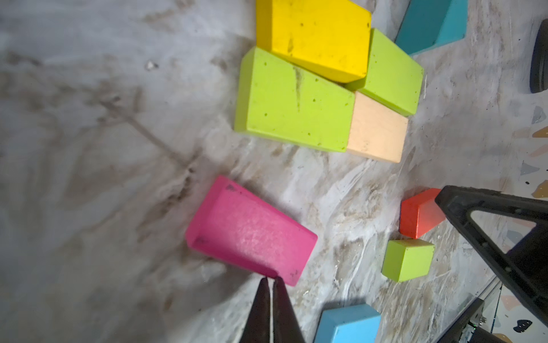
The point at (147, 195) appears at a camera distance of 7 cm.
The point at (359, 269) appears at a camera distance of 16 cm.
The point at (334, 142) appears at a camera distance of 10 cm.
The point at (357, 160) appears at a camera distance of 13 cm.
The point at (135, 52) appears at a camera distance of 7 cm.
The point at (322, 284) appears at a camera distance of 13 cm.
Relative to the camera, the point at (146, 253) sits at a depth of 8 cm.
